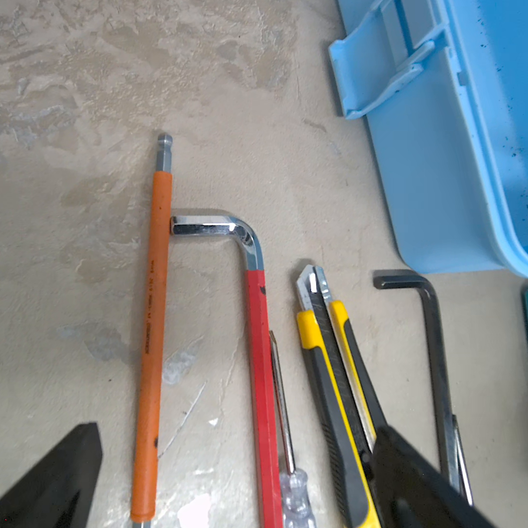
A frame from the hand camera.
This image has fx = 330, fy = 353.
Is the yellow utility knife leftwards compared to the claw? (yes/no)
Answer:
No
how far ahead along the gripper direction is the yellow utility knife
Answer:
Approximately 6.6 cm
